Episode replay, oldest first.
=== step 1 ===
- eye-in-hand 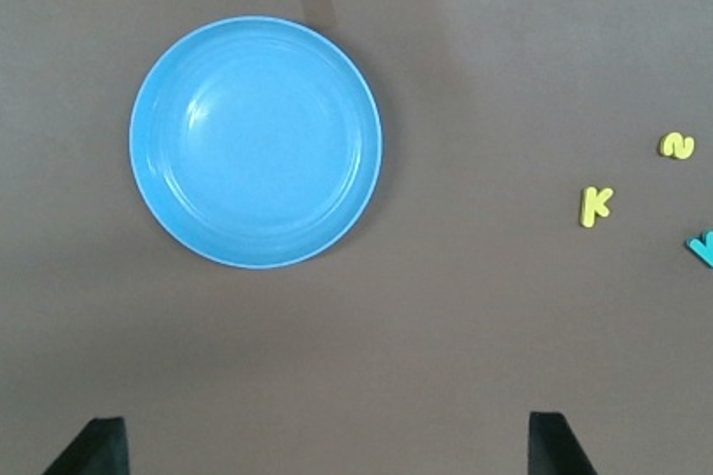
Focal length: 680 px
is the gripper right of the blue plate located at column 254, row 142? yes
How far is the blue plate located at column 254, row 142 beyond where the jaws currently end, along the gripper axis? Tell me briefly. 39.2 centimeters.
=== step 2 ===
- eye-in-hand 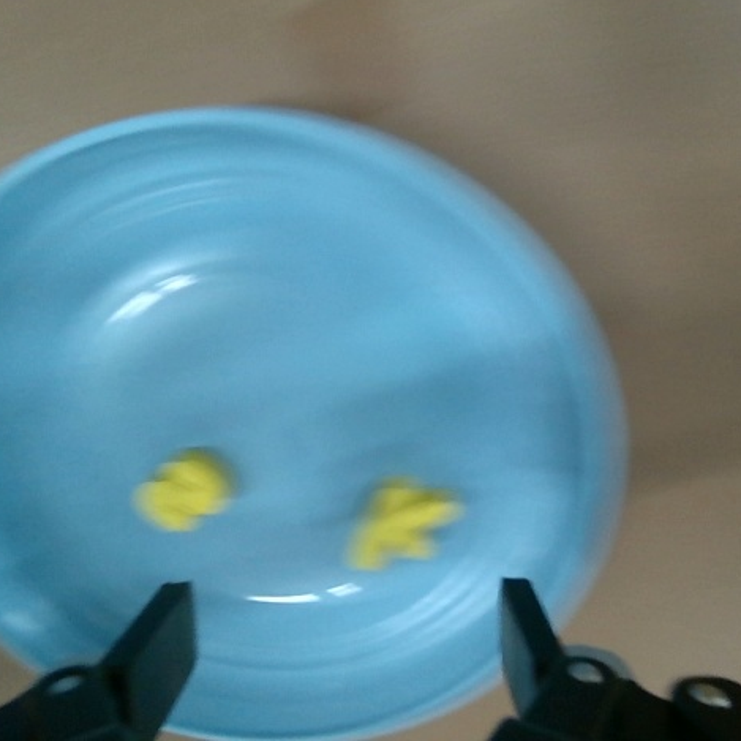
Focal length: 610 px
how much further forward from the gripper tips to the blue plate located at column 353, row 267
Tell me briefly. Approximately 0.8 centimeters.
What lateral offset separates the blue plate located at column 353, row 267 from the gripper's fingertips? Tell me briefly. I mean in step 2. Estimate: 0.1 centimeters right.
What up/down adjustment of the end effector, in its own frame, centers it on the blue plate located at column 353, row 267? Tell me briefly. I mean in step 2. That's 8.9 centimeters up, gripper frame.
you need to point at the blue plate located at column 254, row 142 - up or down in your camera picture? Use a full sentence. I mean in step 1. It has to go up to point at the blue plate located at column 254, row 142.
